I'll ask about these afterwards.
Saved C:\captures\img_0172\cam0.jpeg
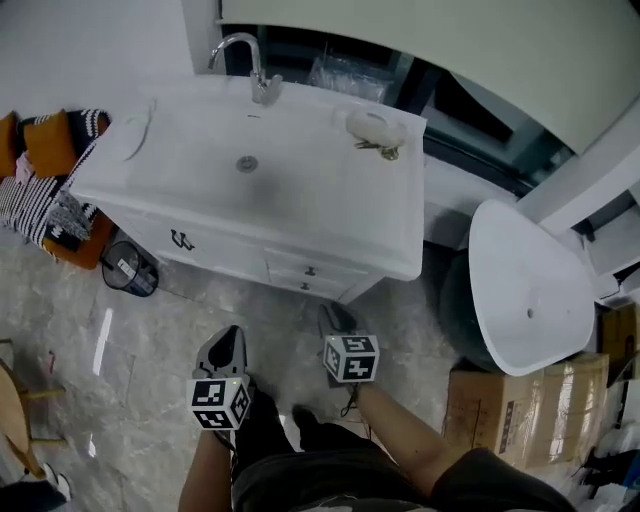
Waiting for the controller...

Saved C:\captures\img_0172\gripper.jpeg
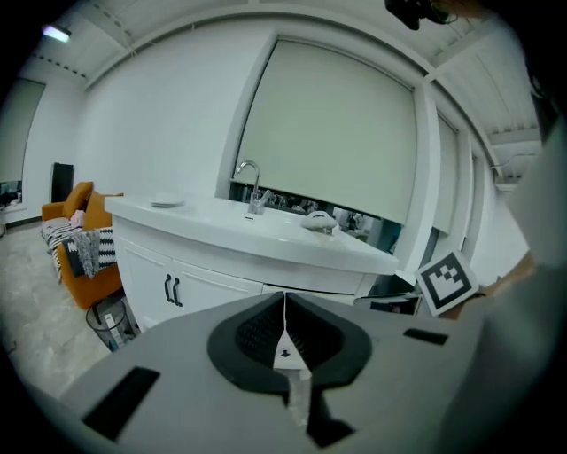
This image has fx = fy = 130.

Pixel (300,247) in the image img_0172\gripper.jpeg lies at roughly 0.300 m from the camera.
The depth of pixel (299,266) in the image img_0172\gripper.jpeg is 0.349 m.
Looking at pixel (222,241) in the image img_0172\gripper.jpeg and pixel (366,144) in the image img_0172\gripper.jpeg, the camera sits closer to pixel (222,241) in the image img_0172\gripper.jpeg.
